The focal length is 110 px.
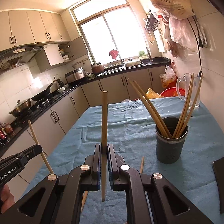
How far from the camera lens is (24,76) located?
1.15 meters

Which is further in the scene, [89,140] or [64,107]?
[64,107]

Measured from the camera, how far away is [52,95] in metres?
1.36

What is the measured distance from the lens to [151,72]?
130.2 centimetres

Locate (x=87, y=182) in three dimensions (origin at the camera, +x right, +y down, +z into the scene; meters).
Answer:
(-0.017, 0.051, 0.063)

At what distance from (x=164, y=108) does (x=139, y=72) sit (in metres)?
1.04

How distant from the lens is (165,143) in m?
0.20

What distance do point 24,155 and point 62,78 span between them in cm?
219.6

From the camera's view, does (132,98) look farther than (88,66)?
No

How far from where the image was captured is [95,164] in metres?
0.08

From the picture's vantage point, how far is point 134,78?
141.3 centimetres

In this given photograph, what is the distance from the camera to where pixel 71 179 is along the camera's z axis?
5.9 centimetres

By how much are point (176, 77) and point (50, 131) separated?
1.59 meters

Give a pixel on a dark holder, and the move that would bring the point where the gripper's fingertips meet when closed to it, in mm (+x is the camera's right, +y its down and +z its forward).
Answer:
(170, 139), offset (132, 9, 63)

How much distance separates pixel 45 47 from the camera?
3.597 feet

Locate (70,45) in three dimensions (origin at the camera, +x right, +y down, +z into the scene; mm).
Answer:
(-842, -1428, 1802)

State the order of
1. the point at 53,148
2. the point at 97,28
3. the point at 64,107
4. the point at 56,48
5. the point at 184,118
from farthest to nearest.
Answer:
the point at 97,28 → the point at 56,48 → the point at 64,107 → the point at 53,148 → the point at 184,118

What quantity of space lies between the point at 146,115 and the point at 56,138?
1062 millimetres
